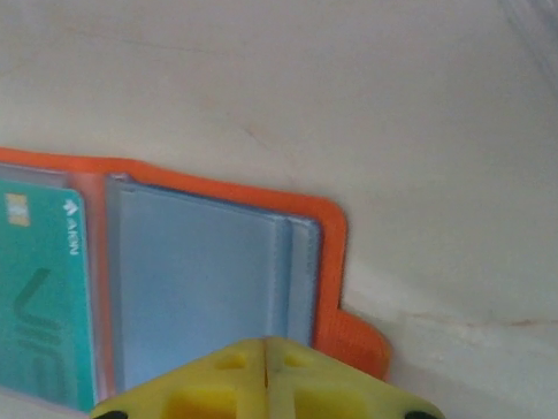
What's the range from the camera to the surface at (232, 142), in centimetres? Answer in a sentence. Relative to the camera, the surface at (232, 142) sits at a depth of 12.3 cm.
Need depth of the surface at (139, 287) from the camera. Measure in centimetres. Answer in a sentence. The surface at (139, 287) appears at a camera distance of 13.9 cm.
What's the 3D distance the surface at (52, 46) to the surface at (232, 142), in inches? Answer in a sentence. The segment joining the surface at (52, 46) and the surface at (232, 142) has a length of 2.9 in.
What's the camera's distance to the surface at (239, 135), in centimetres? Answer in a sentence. The estimated depth of the surface at (239, 135) from the camera is 12.1 cm.
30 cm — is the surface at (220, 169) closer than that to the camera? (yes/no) Yes
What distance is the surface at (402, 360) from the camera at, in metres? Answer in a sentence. The camera is separated from the surface at (402, 360) by 0.118 m.
